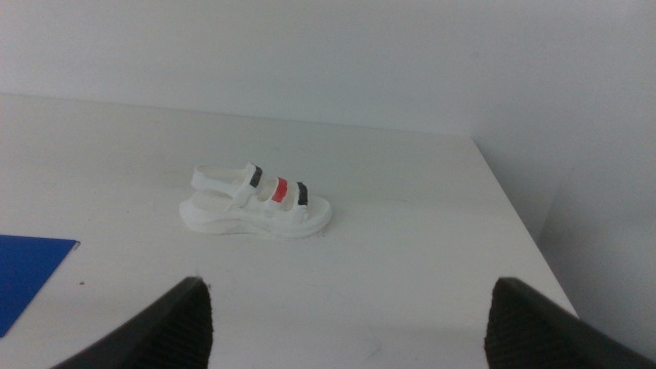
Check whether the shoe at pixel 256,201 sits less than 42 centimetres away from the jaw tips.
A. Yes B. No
A
